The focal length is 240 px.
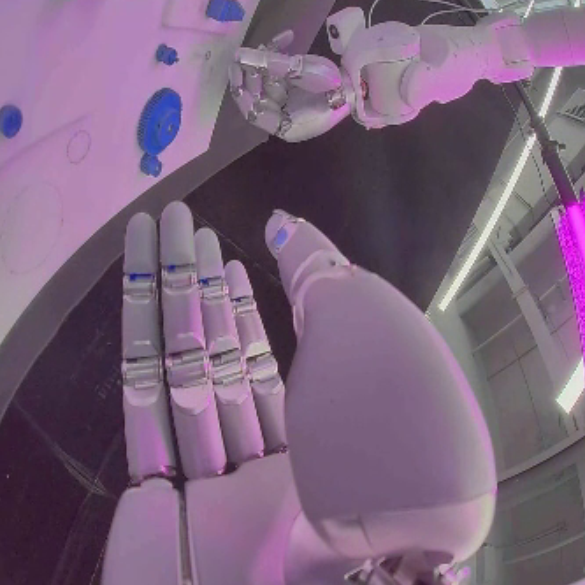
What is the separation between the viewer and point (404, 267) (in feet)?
3.582

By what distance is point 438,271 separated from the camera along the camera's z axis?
1.110m

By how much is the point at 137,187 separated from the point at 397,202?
3.257 feet

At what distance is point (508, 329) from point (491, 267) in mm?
637

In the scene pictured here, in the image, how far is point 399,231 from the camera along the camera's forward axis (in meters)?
1.015

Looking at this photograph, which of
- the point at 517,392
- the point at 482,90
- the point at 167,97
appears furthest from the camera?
the point at 517,392

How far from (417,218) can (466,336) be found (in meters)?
2.131

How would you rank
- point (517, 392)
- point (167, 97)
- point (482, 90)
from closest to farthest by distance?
point (167, 97) < point (482, 90) < point (517, 392)

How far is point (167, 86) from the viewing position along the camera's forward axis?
20.2 centimetres

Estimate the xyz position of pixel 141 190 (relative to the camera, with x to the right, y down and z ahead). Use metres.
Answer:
(-0.193, -0.106, 0.261)

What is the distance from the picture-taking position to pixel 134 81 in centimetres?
15.5

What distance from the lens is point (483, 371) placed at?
2.114 m

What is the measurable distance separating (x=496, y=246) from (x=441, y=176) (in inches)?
75.62

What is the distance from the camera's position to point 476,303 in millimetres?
2406

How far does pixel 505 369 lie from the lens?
185.7 centimetres

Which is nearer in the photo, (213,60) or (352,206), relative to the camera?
(213,60)

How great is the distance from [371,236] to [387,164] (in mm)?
267

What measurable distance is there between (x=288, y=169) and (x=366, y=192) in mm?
332

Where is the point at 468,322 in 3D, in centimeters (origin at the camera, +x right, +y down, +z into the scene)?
(222.5, 27.9, 248.8)

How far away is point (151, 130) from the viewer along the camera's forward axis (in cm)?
20.2

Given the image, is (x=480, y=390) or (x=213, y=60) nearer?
(x=213, y=60)

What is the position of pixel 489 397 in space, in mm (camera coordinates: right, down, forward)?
(2160, 908, 1940)

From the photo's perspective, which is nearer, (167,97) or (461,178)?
(167,97)
